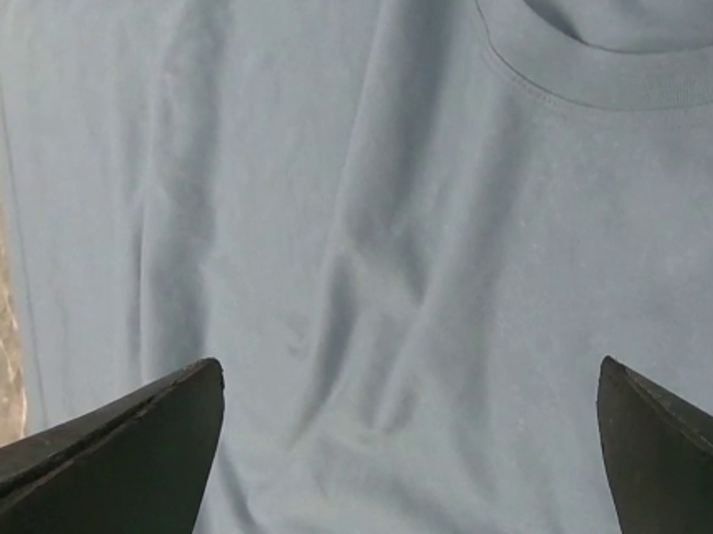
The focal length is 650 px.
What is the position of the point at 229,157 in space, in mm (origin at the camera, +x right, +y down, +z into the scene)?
(-74, -64, 396)

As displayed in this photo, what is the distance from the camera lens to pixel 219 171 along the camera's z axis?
1.317ft

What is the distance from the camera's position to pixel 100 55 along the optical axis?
1.541 ft

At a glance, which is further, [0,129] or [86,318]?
[0,129]

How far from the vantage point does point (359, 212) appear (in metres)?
0.337

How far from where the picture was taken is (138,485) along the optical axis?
0.110m

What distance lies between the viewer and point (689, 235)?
0.785ft

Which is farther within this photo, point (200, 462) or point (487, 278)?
point (487, 278)

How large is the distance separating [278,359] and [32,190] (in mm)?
281

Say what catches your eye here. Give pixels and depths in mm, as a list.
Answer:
- collar (647, 60): 247 mm

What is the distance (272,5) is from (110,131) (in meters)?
0.164

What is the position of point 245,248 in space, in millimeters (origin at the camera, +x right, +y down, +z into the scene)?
(-64, -10, 391)

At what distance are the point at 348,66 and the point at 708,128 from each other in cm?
17.9

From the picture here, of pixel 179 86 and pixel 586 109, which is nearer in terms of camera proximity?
pixel 586 109

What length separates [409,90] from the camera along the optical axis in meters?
0.316

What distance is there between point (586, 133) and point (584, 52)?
33mm

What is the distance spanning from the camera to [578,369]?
0.882 ft

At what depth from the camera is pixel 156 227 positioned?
0.441 m
